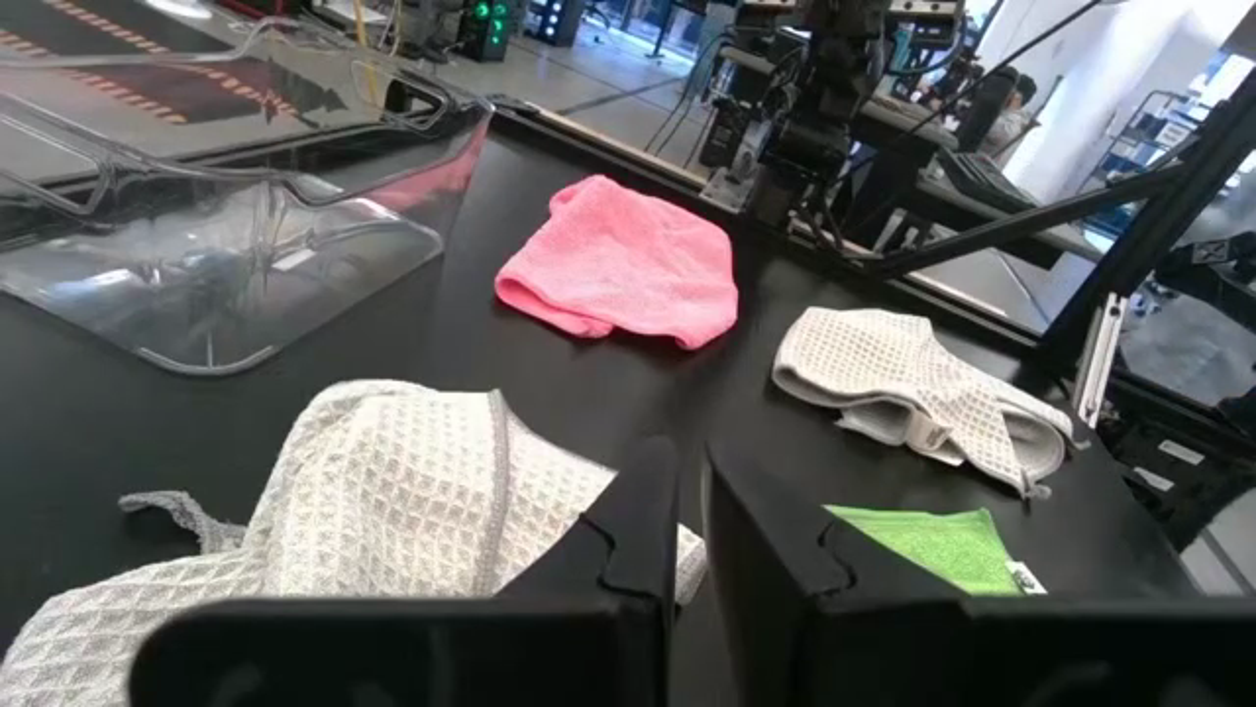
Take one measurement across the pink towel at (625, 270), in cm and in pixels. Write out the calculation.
True size ≈ 17.3 cm
Endpoints: (535, 234), (735, 314)
Size in the image = √((735 − 535)² + (314 − 234)²) = 215 px
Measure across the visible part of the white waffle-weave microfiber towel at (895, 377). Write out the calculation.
True size ≈ 21.5 cm
Endpoints: (786, 336), (1065, 441)
Size in the image = √((1065 − 786)² + (441 − 336)²) = 298 px
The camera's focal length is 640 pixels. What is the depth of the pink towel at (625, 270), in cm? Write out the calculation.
Depth = focal length × true size / size in the image = 640 × 17.3 / 215 = 51.5 cm
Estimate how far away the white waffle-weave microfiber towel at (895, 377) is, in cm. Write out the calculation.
Depth = focal length × true size / size in the image = 640 × 21.5 / 298 = 46.2 cm
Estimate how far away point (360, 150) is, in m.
0.529
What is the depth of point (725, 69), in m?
1.260
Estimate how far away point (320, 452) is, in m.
0.222
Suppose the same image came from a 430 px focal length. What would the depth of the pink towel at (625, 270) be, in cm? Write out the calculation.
Depth = focal length × true size / size in the image = 430 × 17.3 / 215 = 34.6 cm
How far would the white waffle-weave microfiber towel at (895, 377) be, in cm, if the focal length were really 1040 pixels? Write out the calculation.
Depth = focal length × true size / size in the image = 1040 × 21.5 / 298 = 75.0 cm
